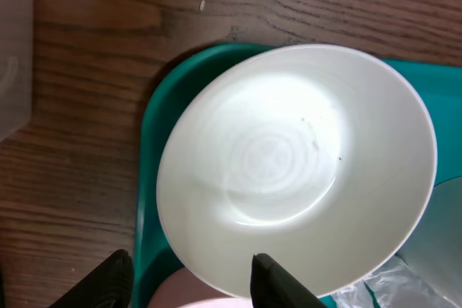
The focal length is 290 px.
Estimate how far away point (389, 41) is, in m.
0.154
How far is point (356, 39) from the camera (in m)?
0.153
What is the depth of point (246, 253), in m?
0.156
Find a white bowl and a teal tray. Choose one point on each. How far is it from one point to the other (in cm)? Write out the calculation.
White bowl: pixel (296, 172), depth ≈ 16.3 cm
Teal tray: pixel (446, 84), depth ≈ 16.1 cm
Difference in the image plane ≈ 9.7 cm
Depth difference = 16.3 - 16.1 = 0.2 cm
Total distance = √(difference in the image plane² + depth difference²) = √(9.7² + 0.2²) = 9.7 cm
